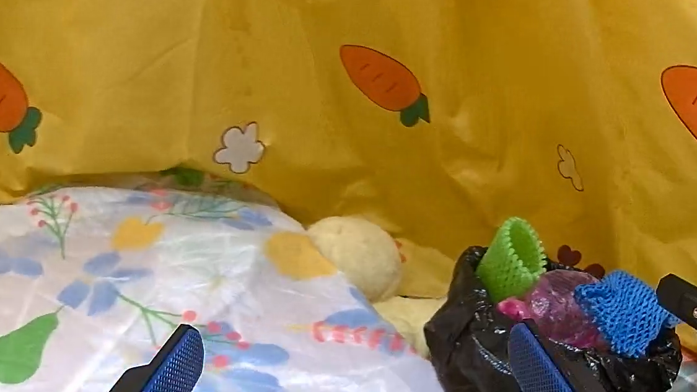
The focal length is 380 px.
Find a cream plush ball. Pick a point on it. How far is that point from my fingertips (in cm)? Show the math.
Where the fingertips would meet: at (354, 320), depth ≈ 13.1 cm
Cream plush ball: at (362, 251), depth ≈ 44.9 cm
Ahead = object depth - fingertip depth = 44.9 - 13.1 = 31.8 cm
Right of the fingertips ≈ 0.9 cm
Down from the fingertips ≈ 0.0 cm
Straight-line distance = sqrt(ahead^2 + right^2 + down^2) = sqrt(31.8^2 + 0.9^2 + 0.0^2) = 31.8 cm
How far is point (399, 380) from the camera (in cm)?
27.2
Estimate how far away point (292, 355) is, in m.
0.28
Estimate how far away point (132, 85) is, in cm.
33.2
